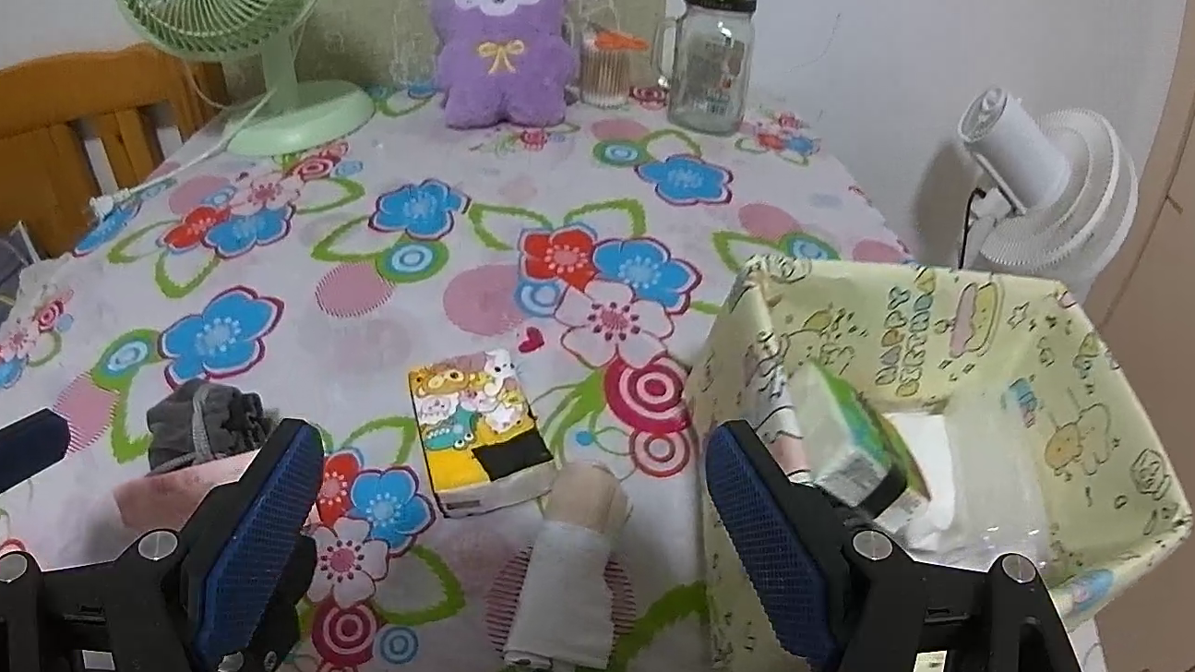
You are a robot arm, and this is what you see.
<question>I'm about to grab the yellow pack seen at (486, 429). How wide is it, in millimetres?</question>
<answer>50</answer>
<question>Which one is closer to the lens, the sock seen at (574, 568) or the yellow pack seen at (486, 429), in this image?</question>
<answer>sock</answer>
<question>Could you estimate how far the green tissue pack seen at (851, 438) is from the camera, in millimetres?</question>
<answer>168</answer>
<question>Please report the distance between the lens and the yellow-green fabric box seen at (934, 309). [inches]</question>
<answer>7.9</answer>
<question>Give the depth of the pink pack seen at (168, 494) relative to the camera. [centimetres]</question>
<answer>20.0</answer>
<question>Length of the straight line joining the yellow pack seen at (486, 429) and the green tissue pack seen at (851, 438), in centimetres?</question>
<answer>14.9</answer>
